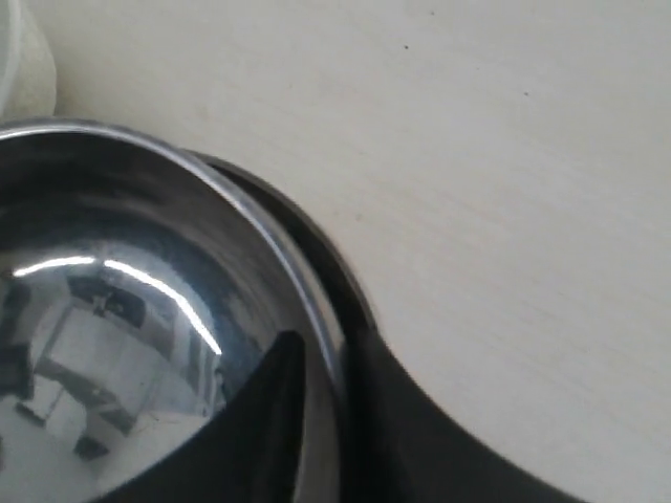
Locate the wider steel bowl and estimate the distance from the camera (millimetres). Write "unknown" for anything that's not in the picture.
column 115, row 314, 145 mm
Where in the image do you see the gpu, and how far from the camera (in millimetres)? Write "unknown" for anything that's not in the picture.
unknown
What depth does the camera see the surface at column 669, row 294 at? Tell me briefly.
175 mm.
